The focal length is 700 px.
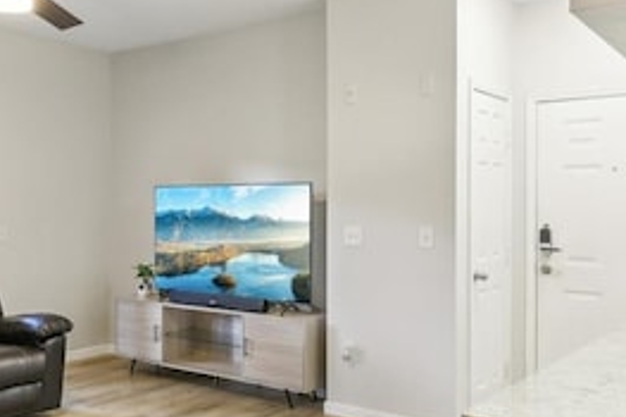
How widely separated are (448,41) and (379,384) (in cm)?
203

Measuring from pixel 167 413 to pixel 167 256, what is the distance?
1300 mm

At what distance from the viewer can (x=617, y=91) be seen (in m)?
4.49

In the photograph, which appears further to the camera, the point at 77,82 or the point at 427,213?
the point at 77,82

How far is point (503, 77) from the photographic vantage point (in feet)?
15.3

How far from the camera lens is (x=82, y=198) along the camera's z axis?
5850mm

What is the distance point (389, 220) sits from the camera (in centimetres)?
431

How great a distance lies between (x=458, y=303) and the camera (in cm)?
408

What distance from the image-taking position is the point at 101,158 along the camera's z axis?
6.04 metres

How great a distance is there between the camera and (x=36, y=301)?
5.43 meters

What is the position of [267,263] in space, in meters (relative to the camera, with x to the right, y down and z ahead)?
(-0.33, 0.37, 4.72)

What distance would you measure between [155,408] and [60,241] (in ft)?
6.43

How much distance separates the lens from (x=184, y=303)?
4983mm

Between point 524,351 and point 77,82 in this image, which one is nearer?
point 524,351

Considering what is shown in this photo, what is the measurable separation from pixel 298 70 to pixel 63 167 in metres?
2.17

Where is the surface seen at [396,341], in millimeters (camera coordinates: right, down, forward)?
(461, 786, 4261)

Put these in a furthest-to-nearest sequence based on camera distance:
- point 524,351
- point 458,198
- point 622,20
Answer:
point 524,351
point 458,198
point 622,20

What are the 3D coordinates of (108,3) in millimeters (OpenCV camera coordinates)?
(-1383, -1371, 4563)

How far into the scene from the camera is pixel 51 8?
338 centimetres

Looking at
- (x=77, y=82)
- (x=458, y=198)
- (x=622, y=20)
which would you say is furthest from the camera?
(x=77, y=82)

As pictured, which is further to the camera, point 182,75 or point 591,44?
point 182,75

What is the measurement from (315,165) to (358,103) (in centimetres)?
72

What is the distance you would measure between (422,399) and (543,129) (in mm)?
1884
